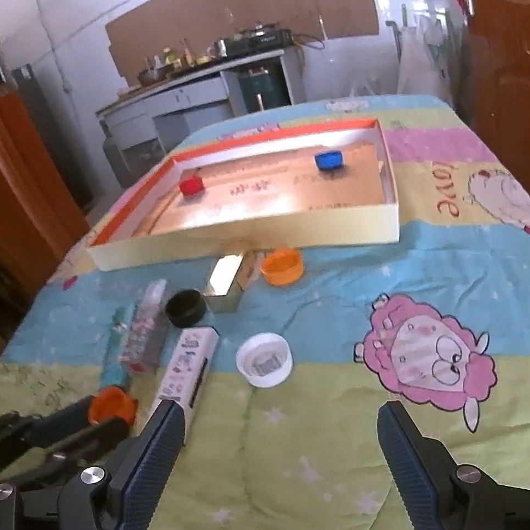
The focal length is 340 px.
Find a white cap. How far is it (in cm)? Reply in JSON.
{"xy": [264, 360], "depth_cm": 18.9}
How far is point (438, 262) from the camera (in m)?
0.220
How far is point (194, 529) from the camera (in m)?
0.139
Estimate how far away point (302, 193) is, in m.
0.320
